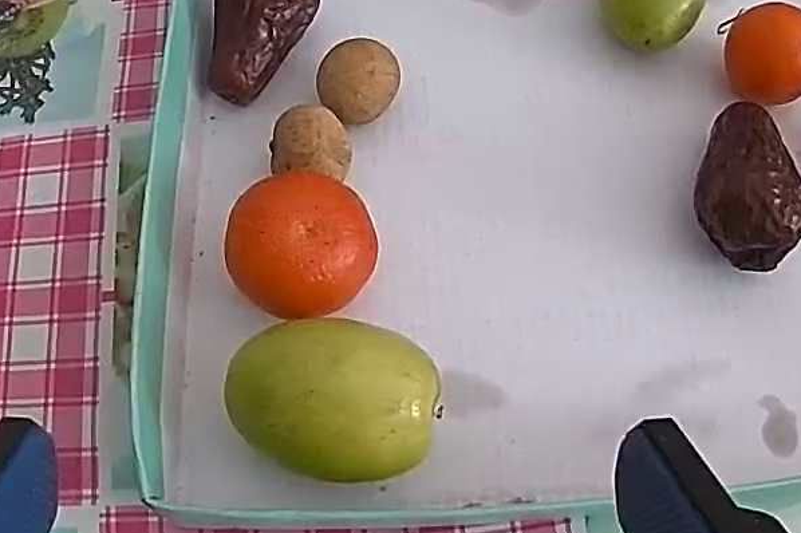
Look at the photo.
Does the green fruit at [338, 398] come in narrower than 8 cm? yes
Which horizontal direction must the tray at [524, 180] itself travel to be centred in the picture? left
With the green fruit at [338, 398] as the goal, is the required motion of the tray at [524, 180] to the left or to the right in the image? left
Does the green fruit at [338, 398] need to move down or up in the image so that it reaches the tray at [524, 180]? up
